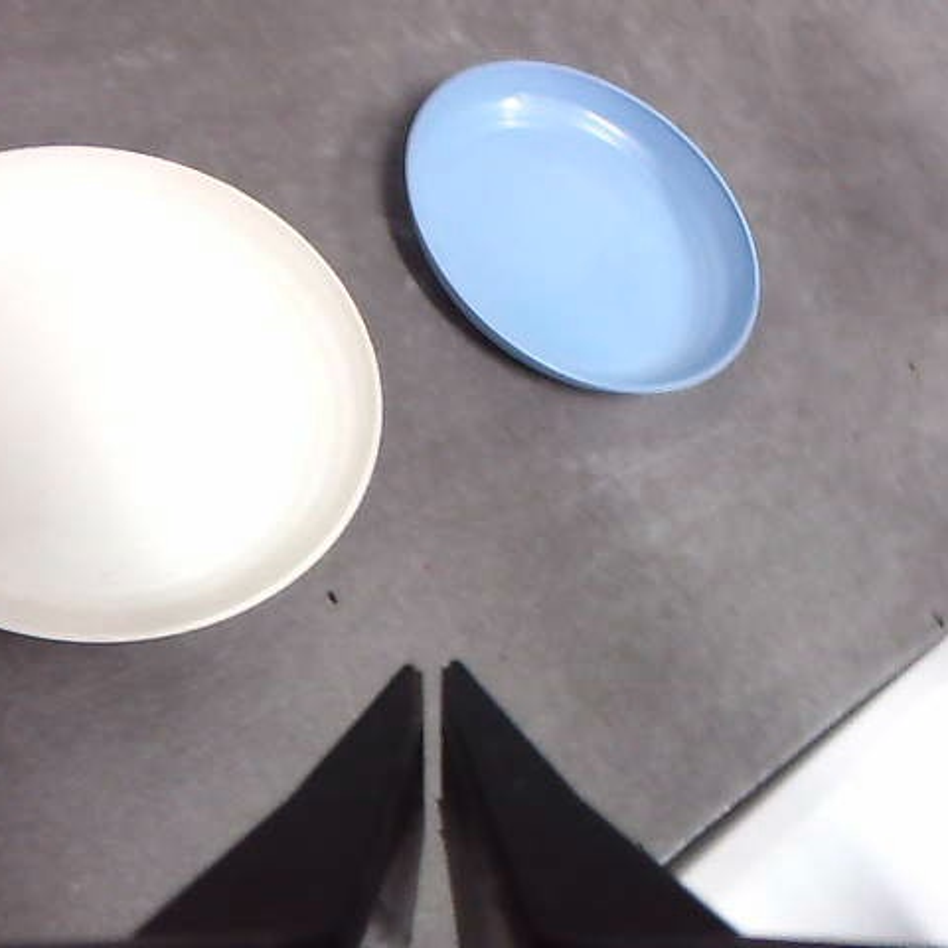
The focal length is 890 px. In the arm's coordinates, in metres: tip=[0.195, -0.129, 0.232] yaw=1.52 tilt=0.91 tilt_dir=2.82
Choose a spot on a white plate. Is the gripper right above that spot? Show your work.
White plate: pixel (85, 392)
Where the gripper would land: (236, 863)
Gap right in the picture ~ -0.075 m
Gap up in the picture ~ 0.161 m
Picture right, in the arm's axes = (cos(yaw), sin(yaw)) = (cos(1.52), sin(1.52)) = (0.051, 0.999)
Picture up, in the arm's axes = (-sin(yaw), cos(yaw)) = (-0.999, 0.051)
Move = gap right * picture right + gap up * picture up = -0.075 * (0.051, 0.999) + 0.161 * (-0.999, 0.051) = (-0.165, -0.067) m
Goal = tip + move = (0.195, -0.129) + (-0.165, -0.067) = (0.030, -0.196) m
Distance to move = sqrt((-0.165)**2 + (-0.067)**2) = 0.178 m
Lined up (within 0.02 m)? 0.178 >= 0.02, so no
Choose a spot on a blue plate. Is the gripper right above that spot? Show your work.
Blue plate: pixel (581, 222)
Where the gripper would land: (236, 863)
Gap right in the picture ~ 0.150 m
Gap up in the picture ~ 0.320 m
Picture right, in the arm's axes = (cos(yaw), sin(yaw)) = (cos(1.52), sin(1.52)) = (0.051, 0.999)
Picture up, in the arm's axes = (-sin(yaw), cos(yaw)) = (-0.999, 0.051)
Move = gap right * picture right + gap up * picture up = 0.150 * (0.051, 0.999) + 0.320 * (-0.999, 0.051) = (-0.312, 0.166) m
Goal = tip + move = (0.195, -0.129) + (-0.312, 0.166) = (-0.117, 0.037) m
Distance to move = sqrt((-0.312)**2 + 0.166**2) = 0.353 m
Lined up (within 0.02 m)? 0.353 >= 0.02, so no
